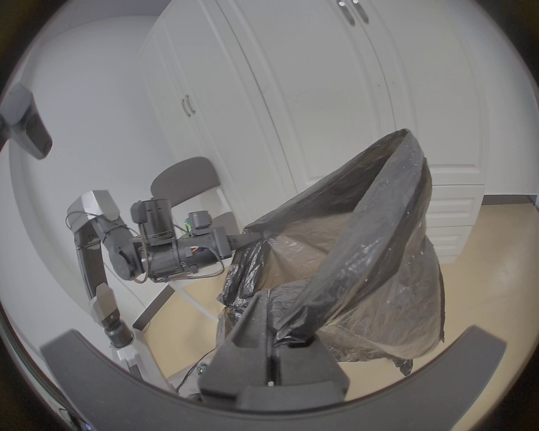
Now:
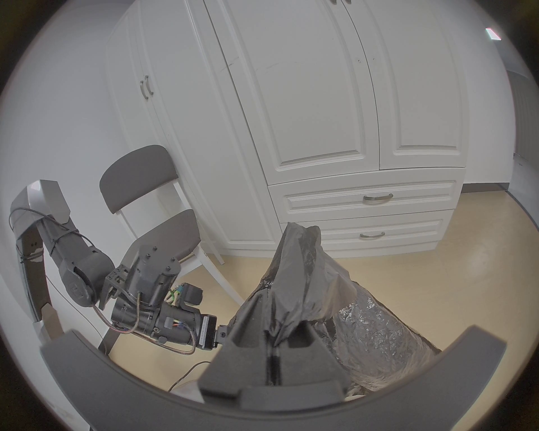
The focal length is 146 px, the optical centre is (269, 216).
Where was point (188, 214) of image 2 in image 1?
[228, 216]
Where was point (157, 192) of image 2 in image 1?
[201, 197]
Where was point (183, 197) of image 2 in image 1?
[224, 201]
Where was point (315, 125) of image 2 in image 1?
[339, 146]
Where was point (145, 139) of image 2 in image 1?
[189, 150]
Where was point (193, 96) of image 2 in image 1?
[232, 117]
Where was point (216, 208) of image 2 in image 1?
[252, 211]
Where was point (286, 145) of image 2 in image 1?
[314, 163]
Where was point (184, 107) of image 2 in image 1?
[225, 126]
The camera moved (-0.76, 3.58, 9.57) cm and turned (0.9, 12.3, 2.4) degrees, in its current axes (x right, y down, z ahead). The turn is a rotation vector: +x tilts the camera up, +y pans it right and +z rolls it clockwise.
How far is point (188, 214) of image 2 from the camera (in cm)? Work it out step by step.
Same point in image 1: (228, 216)
Lens distortion: too large to triangulate
Depth by eye ~ 60.2 cm
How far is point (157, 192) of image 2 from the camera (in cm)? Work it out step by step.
Same point in image 1: (201, 197)
Lens distortion: too large to triangulate
Depth by eye ~ 77.2 cm
